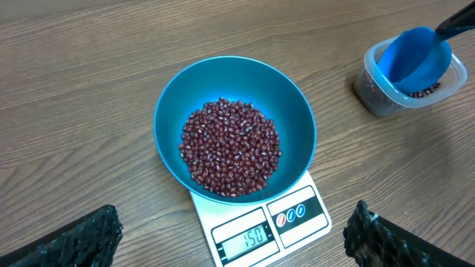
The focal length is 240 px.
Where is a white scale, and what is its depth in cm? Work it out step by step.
Pixel: (256, 233)
Opposite edges: (205, 233), (327, 211)
Size in pixels = sqrt((327 - 205)^2 + (233 - 211)^2) = 124 px
Physical size ≈ 15.5 cm
Distance = focal length * physical size / size in pixels = 240 * 15.5 / 124 = 30.0 cm
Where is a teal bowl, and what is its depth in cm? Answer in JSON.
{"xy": [236, 78], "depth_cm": 30.1}
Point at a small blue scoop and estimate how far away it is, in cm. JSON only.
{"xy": [414, 61], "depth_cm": 34.2}
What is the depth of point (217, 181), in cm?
26.4
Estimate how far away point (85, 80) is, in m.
0.353
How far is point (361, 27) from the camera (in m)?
0.499
